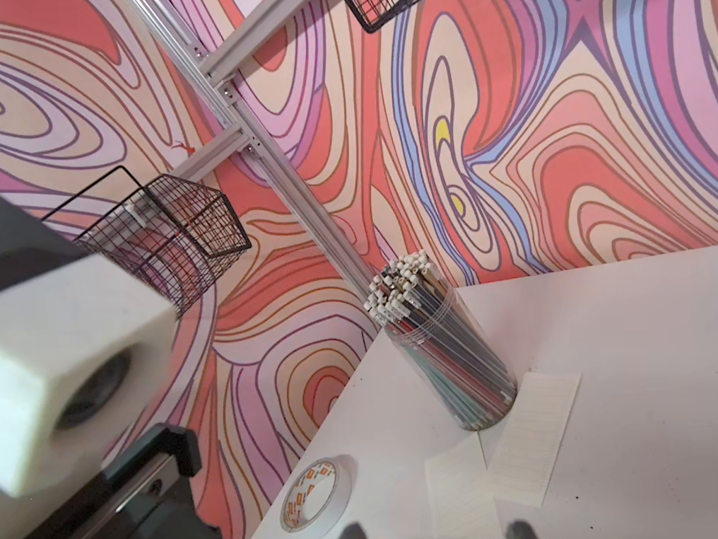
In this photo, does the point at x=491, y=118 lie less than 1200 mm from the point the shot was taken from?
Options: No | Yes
Yes
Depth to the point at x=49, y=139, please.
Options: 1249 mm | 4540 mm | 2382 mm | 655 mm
655 mm
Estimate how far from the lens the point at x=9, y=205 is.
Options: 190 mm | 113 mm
113 mm
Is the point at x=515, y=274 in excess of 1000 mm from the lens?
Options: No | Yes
No
